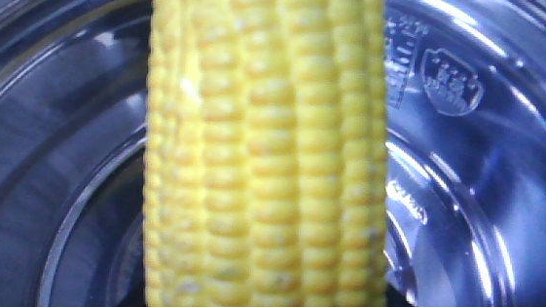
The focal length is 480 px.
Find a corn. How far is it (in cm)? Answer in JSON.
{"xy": [266, 217], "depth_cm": 7.2}
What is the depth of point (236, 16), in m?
0.073
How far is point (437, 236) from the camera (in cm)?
20.9
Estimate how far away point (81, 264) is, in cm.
21.7
